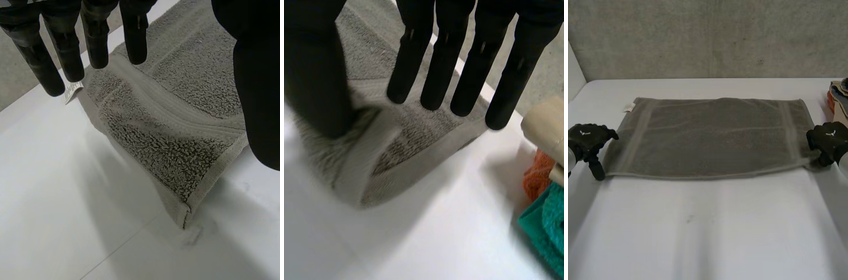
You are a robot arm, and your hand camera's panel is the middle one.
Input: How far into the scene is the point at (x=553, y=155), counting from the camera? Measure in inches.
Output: Roughly 6.4 in
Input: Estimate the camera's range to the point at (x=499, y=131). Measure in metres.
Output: Roughly 0.342 m
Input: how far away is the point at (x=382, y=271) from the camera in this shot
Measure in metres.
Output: Roughly 0.123 m
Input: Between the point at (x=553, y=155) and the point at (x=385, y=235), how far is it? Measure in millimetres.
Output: Roughly 125 mm
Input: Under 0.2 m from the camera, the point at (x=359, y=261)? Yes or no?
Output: Yes
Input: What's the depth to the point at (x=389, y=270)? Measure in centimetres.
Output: Roughly 12.5 cm
